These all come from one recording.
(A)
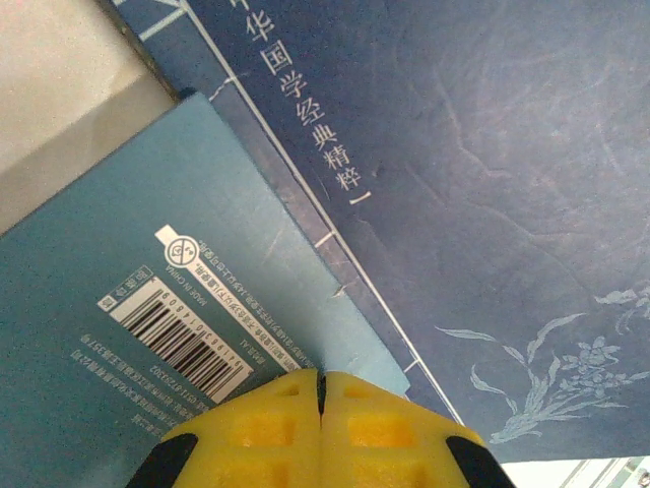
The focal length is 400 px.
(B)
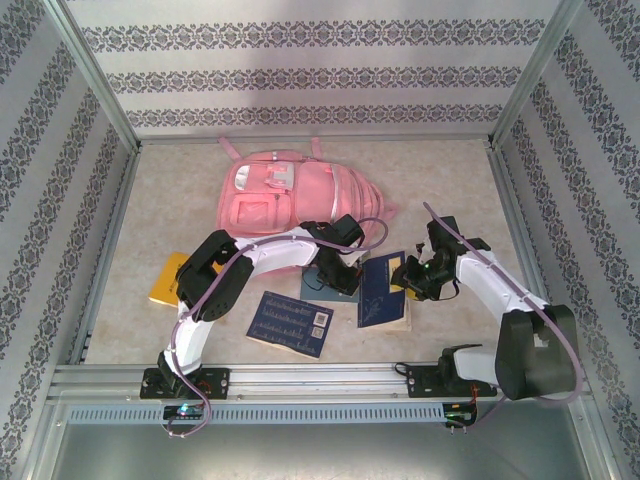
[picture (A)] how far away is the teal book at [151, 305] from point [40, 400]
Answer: 0.9 inches.
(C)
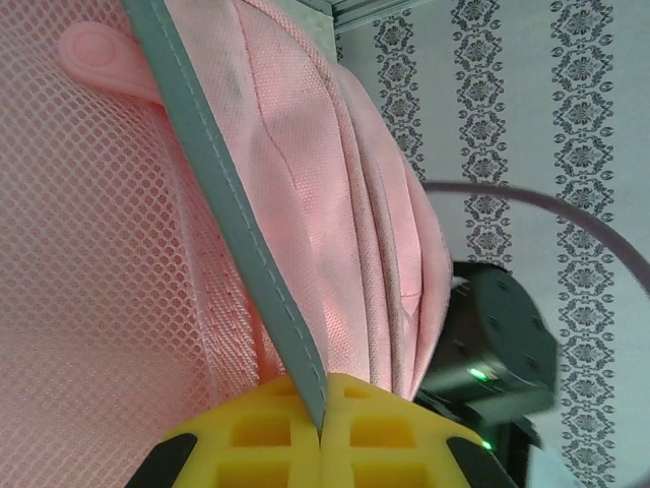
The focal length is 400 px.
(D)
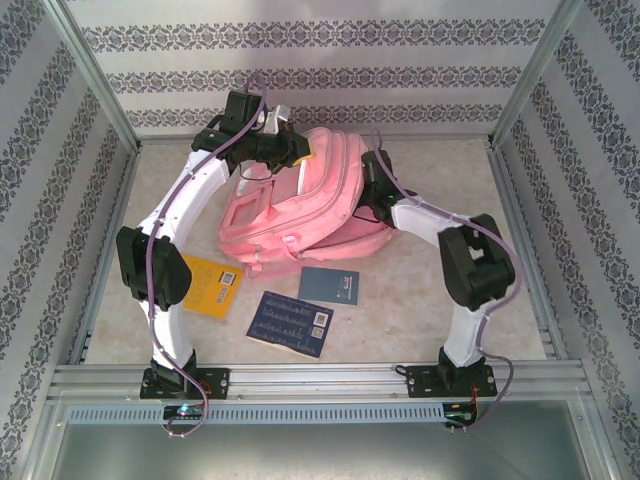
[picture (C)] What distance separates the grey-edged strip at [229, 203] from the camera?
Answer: 2.8 inches.
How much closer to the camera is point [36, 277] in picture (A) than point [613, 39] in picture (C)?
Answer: 18.1 inches.
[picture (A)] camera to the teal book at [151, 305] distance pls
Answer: 2.8 inches.
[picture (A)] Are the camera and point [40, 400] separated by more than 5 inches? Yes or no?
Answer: No.
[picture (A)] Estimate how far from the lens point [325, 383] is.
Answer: 3.3 inches.
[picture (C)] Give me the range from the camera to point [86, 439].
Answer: 3.6 inches.
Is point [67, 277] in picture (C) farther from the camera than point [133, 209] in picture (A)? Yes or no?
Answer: Yes.
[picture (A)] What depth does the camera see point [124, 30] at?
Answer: 2.7 inches.
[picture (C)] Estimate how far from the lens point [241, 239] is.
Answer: 2.8 inches.
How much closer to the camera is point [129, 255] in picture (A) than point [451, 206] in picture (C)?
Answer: 24.2 inches.
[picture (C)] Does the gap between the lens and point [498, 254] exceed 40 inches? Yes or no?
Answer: No.
